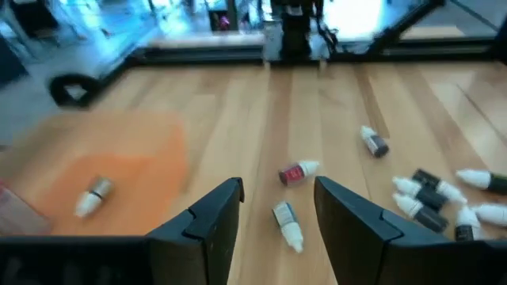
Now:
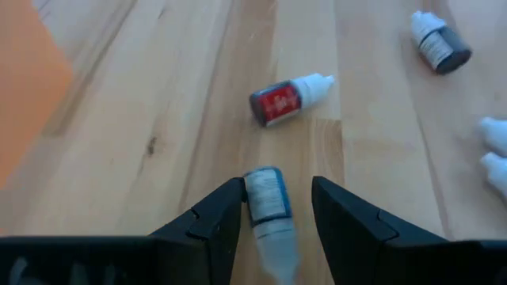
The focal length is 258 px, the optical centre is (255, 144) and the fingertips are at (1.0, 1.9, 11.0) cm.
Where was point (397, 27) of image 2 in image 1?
[354, 134]
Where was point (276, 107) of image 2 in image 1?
[291, 176]
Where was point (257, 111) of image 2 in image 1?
[282, 178]
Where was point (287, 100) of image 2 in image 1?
[297, 172]
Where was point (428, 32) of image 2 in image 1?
[368, 137]
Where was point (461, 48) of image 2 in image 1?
[381, 145]
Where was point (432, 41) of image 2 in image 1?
[369, 141]
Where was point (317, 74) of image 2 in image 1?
[311, 160]
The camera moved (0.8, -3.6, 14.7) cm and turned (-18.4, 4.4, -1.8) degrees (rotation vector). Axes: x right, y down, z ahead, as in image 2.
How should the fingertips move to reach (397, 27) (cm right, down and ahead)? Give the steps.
In image 1: (354, 134)
Lens distortion: small
With the camera's turn undone = (354, 134) rotated by (18.4, -4.4, 1.8) degrees = (339, 51)
Disparity in x = 339 - 397 = -58 px
Pixels from centre = 339 - 255 = 84 px
Depth = (focal length × move right - pixels from centre × move ahead) / disparity = (258 × 0.8 - 84 × 14.7) / (-58) = (206.4 - 1234.8) / (-58) = -1028.4 / (-58) = 17.7 cm
Right of the camera ≈ 10.0 cm
Down from the camera ≈ -8.2 cm
From the fingertips = (right, down, depth) - fingertips = (10.0, -8.2, 17.7) - (1.0, 1.9, 11.0) = (9.0, -10.1, 6.7) cm
Between the fingers? no
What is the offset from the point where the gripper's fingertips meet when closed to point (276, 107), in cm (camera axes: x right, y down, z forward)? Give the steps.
In image 1: (291, 176)
Lens distortion: small
With the camera's turn undone = (291, 176) rotated by (18.4, -4.4, 1.8) degrees = (271, 93)
Disparity in y = 93 - 107 = -14 px
Pixels from centre = 93 - 144 = -51 px
Depth = (focal length × move down - pixels from centre × move ahead) / disparity = (258 × (-3.6) - (-51) × 14.7) / (-14) = (-928.8 - (-749.7)) / (-14) = -179.1 / (-14) = 12.8 cm
Right of the camera = (x - centre x) × depth / focal length = (276 - 255) × 12.8 / 258 = 1.0 cm
Down from the camera = (y - centre y) × depth / focal length = (107 - 144) × 12.8 / 258 = -1.8 cm
From the fingertips = (right, down, depth) - fingertips = (1.0, -1.8, 12.8) - (1.0, 1.9, 11.0) = (0.0, -3.7, 1.8) cm
Between the fingers? no
